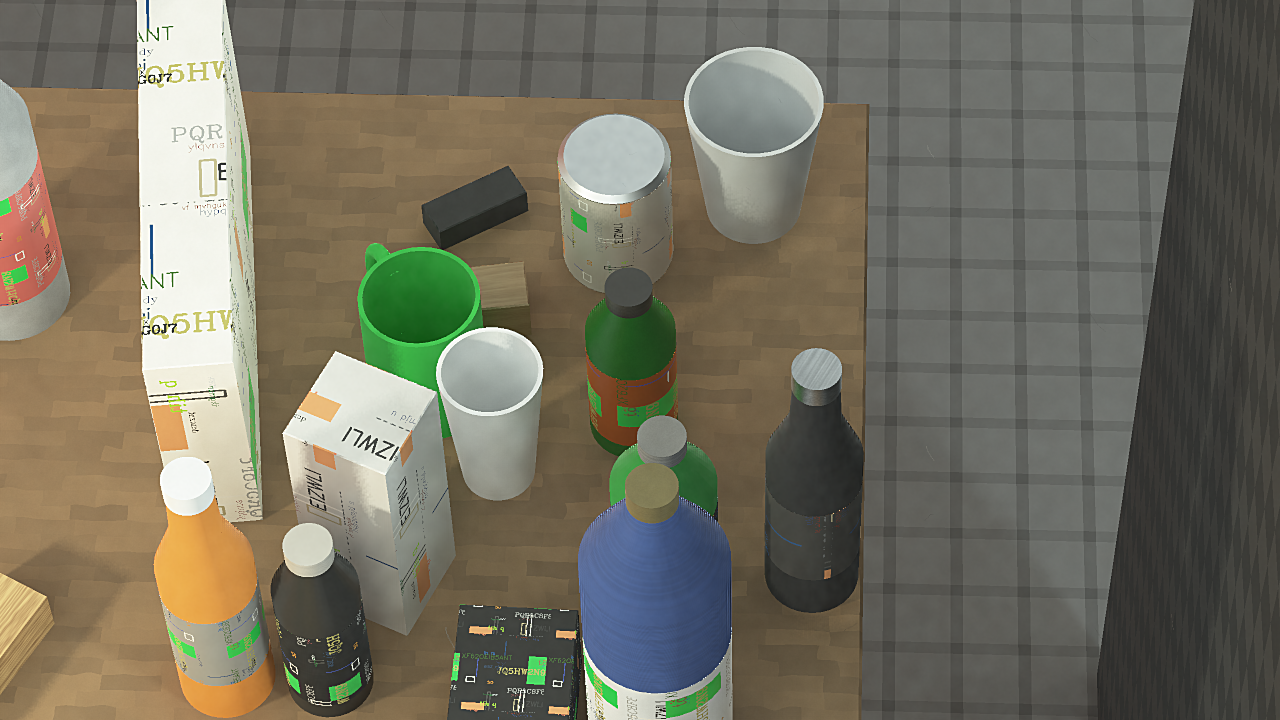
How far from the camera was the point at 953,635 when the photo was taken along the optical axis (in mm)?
3447

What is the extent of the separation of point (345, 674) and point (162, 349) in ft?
0.753

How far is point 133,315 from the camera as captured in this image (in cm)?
267.7

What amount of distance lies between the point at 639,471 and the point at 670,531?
3.9 cm

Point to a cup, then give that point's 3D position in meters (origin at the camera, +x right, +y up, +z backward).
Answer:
[493, 408], at (-0.095, -0.031, -2.584)

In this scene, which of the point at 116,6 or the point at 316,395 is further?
the point at 116,6

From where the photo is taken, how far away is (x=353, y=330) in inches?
104.98

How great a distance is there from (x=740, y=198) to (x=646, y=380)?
0.582 feet

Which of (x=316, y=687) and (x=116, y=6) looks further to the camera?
(x=116, y=6)

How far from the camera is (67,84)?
150.03 inches

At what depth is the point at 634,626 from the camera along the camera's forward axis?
2267 mm

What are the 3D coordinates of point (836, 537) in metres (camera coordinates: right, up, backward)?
(0.121, -0.109, -2.467)

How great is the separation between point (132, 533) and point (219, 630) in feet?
0.617

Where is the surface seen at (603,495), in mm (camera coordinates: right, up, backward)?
(-24, -88, -2589)

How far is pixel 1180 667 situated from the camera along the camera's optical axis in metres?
2.668

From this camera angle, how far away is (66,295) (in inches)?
105.42

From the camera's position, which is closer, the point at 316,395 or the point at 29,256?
the point at 316,395

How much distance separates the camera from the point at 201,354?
7.998 ft

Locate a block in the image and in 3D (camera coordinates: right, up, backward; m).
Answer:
(504, 296), at (-0.089, 0.042, -2.635)
